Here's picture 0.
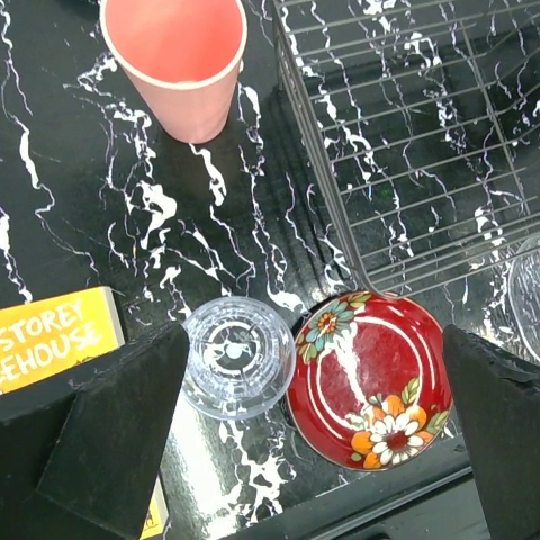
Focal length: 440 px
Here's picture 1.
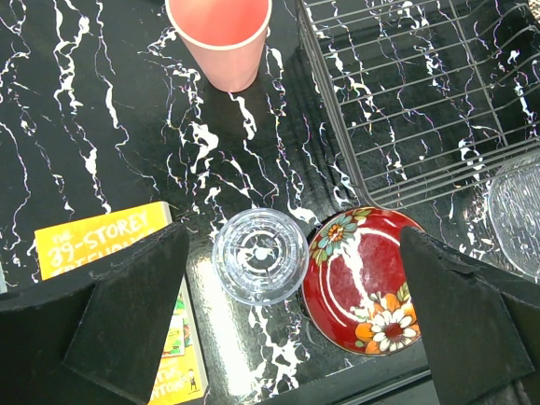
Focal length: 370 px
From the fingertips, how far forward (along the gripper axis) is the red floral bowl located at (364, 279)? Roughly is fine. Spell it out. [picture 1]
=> ten centimetres
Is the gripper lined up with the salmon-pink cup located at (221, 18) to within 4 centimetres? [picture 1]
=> no
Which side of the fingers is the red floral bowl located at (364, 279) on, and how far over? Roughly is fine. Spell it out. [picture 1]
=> right: seven centimetres
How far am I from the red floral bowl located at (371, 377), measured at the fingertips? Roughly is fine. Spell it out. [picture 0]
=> twenty-seven centimetres
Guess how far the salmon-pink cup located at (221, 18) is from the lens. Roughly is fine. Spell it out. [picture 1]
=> thirty-seven centimetres
